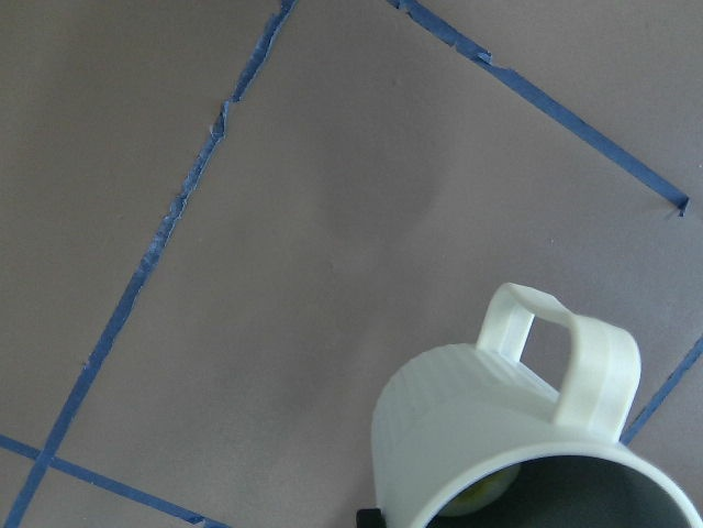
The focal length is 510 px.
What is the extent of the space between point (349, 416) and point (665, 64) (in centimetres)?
32.8

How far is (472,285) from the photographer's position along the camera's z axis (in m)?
0.368

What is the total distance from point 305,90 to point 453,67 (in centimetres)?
9.4

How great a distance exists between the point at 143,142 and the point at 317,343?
0.176 meters

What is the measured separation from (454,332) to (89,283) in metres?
0.255

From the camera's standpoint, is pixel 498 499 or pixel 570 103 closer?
pixel 498 499

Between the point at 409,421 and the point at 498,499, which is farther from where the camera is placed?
the point at 498,499

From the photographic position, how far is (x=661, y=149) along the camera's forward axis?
1.160 feet

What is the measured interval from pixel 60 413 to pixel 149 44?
0.845ft

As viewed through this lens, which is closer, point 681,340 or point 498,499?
point 498,499

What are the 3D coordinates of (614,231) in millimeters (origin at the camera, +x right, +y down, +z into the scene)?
(189, -25, 367)

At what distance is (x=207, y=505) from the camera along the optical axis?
0.396 m

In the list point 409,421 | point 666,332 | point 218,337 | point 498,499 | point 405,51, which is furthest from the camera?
point 666,332

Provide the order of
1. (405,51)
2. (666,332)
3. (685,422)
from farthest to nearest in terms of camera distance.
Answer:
(685,422) → (666,332) → (405,51)

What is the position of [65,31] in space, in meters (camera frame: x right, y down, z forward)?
(-0.167, -0.137, 0.295)

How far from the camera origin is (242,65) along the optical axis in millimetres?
311

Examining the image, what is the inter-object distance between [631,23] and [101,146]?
1.131 ft

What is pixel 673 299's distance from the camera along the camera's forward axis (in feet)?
1.275

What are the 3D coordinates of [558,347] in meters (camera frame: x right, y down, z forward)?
(0.157, 0.061, 0.389)

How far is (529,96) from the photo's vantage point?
334 millimetres

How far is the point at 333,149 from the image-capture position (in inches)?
13.01

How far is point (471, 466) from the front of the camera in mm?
131

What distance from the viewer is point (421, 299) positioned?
0.366 m
